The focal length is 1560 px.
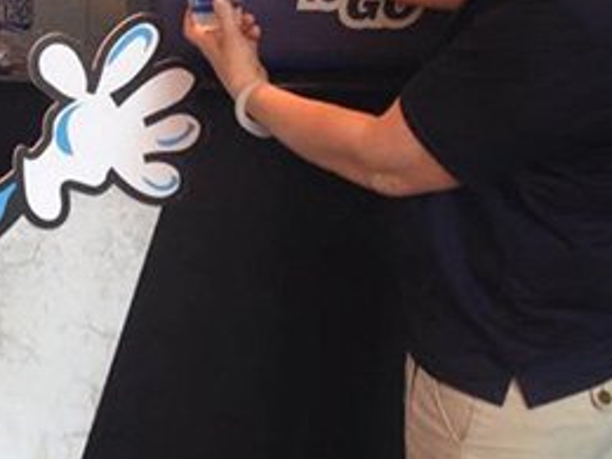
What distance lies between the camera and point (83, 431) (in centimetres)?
174

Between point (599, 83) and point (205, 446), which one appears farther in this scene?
point (205, 446)

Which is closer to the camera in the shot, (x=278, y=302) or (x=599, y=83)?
(x=599, y=83)

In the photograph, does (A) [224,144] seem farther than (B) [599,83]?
Yes

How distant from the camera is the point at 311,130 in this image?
1595 mm

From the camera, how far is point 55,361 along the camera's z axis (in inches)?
66.9

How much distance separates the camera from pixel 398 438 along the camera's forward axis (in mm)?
2052

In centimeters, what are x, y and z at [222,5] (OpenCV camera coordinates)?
(-9, -25, 170)

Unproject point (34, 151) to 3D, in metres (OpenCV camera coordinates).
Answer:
(-0.28, -0.08, 1.59)

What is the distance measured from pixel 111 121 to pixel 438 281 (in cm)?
39

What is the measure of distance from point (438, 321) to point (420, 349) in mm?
52

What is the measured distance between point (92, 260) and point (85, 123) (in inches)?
6.3

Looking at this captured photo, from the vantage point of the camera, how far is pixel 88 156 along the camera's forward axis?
1618 millimetres

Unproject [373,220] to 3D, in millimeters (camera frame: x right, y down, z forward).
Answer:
(81, -12, 1936)

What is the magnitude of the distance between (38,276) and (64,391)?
0.15 m

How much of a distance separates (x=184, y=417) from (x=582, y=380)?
19.1 inches

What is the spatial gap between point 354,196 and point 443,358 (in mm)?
281

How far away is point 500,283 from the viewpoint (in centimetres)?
167

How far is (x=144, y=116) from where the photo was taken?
1636 mm

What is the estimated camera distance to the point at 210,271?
186cm

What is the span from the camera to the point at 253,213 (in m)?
1.87
